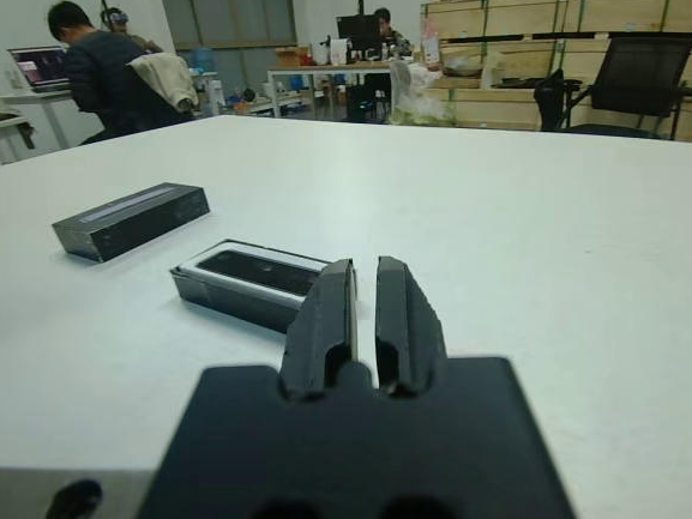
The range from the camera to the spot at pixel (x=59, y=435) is 6 inches.
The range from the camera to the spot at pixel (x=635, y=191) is 14 inches.
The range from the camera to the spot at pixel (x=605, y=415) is 5 inches.
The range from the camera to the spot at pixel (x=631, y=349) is 7 inches.
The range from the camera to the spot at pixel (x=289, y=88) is 189 inches.
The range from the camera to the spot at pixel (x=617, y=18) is 88 inches.
